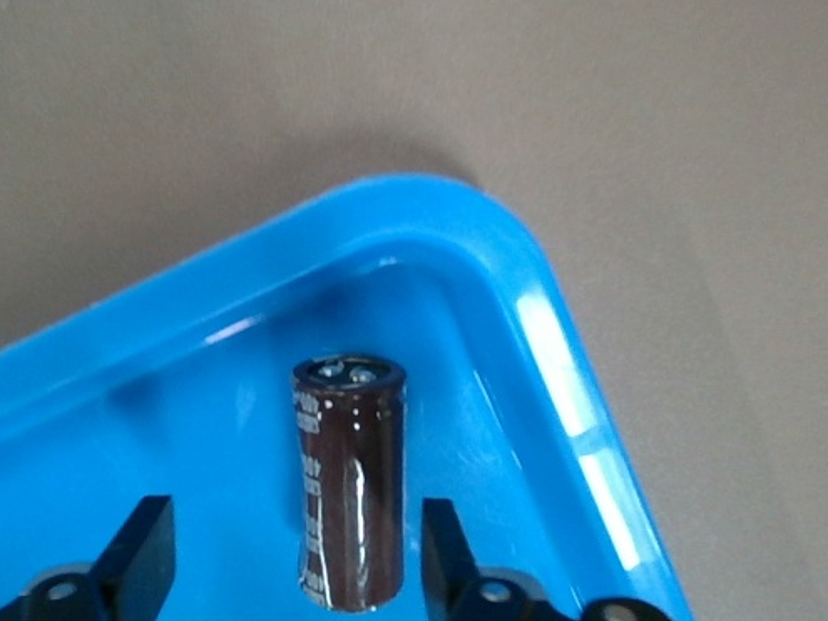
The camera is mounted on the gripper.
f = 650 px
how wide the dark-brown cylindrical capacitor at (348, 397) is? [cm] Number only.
2.5

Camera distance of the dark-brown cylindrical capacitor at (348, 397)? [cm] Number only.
15.3

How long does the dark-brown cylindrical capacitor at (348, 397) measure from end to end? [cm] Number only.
6.5

